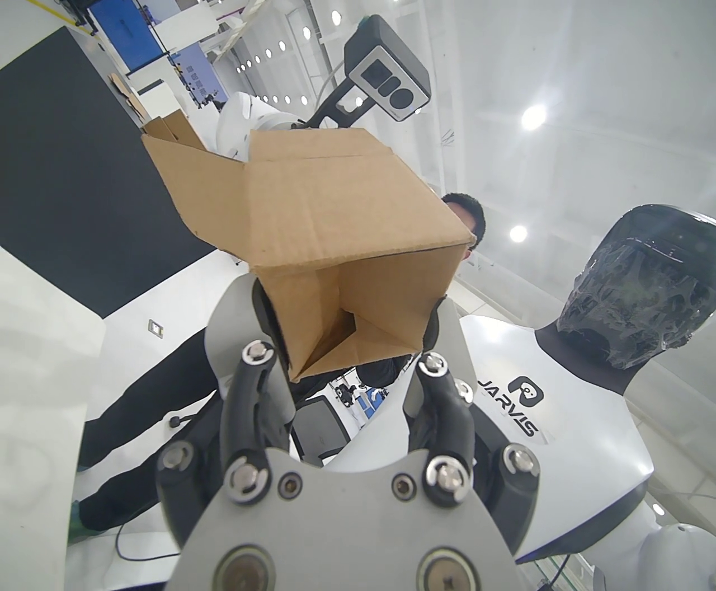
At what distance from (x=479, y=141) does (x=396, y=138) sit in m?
1.669

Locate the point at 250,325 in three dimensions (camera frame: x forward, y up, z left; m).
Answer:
(0.092, -0.009, 0.034)

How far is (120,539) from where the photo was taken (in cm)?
60.1

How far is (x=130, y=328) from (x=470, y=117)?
4341 mm

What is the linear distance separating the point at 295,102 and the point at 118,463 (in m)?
7.723

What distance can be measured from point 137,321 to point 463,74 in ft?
14.195

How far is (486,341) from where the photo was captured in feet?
1.177

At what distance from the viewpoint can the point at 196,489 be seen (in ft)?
0.202

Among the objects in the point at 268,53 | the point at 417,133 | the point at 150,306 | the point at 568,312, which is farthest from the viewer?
the point at 268,53

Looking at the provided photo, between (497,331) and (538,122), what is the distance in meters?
3.765

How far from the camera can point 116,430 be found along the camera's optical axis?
0.825 m

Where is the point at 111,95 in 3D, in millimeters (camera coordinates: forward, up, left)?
(666, 557, 654)

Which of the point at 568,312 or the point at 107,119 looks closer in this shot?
the point at 568,312

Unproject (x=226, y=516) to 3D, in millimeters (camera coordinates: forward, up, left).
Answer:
(52, -44, 25)

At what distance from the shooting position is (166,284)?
2.252 meters

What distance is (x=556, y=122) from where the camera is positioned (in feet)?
8.999

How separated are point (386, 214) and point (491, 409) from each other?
0.870 ft

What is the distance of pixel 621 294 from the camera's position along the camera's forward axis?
32.0 cm

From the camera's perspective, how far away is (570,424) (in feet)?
0.836

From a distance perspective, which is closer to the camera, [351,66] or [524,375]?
[351,66]

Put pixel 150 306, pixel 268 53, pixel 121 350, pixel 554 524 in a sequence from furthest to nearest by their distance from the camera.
pixel 268 53 > pixel 150 306 > pixel 121 350 > pixel 554 524

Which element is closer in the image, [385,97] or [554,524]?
[385,97]

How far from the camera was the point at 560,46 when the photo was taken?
230.4 centimetres
